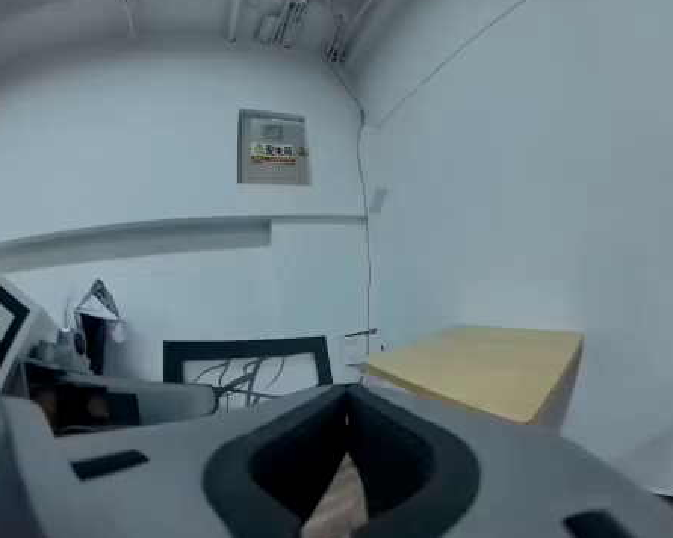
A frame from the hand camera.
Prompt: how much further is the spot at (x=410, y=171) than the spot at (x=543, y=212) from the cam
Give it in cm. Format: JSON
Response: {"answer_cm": 60.6}

